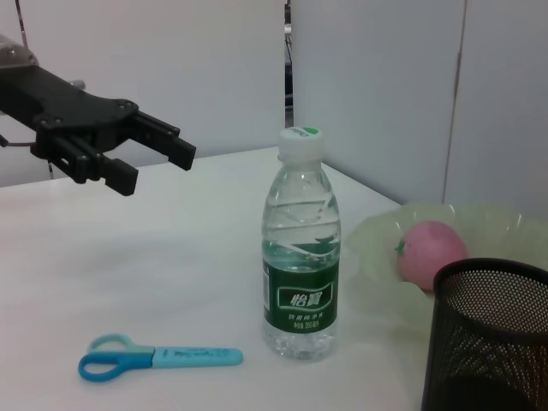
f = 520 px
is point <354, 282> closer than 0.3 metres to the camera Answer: no
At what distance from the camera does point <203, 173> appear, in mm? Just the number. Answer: 827
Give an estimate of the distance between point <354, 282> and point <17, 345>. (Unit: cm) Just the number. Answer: 30.4
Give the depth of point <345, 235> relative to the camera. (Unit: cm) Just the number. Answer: 61.6
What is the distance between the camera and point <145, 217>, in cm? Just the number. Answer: 67.1
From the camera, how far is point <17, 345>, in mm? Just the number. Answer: 429
